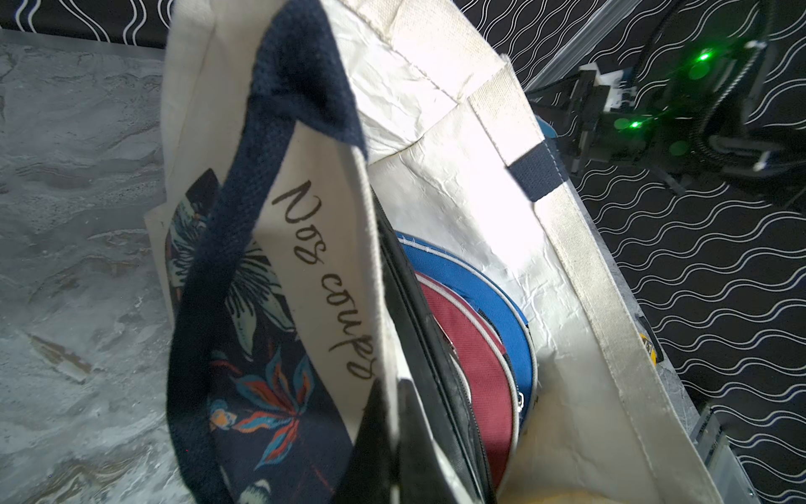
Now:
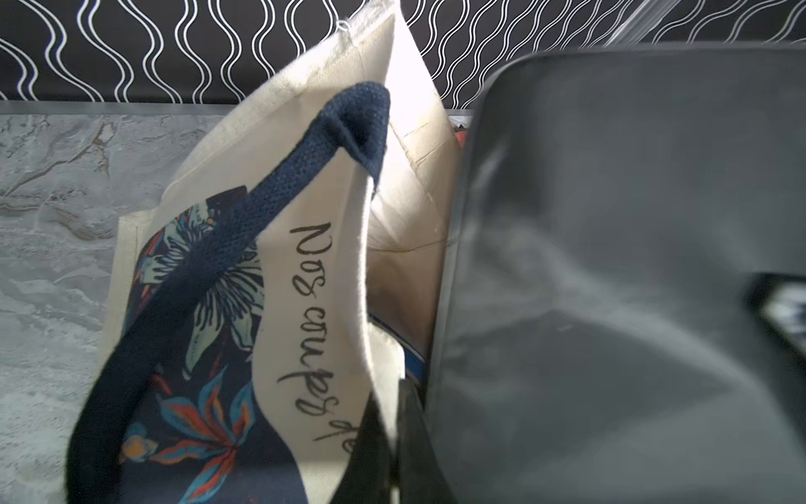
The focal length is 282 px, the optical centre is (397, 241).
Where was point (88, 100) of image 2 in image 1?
out of view
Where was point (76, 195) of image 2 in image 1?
out of view
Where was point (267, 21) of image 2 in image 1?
out of view
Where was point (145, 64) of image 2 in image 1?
out of view
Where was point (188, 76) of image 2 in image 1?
[111, 5]
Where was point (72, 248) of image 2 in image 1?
out of view
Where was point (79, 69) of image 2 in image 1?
out of view
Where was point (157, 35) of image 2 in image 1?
out of view
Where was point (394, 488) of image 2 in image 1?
on the gripper
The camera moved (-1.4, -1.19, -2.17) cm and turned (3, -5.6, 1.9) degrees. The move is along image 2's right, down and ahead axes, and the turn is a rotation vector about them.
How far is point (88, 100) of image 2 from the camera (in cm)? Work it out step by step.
Same point in image 1: out of view, so can't triangulate
Depth by eye ~ 35.2 cm
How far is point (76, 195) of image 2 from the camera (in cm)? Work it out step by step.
Same point in image 1: out of view, so can't triangulate
Depth by eye ~ 28.6 cm
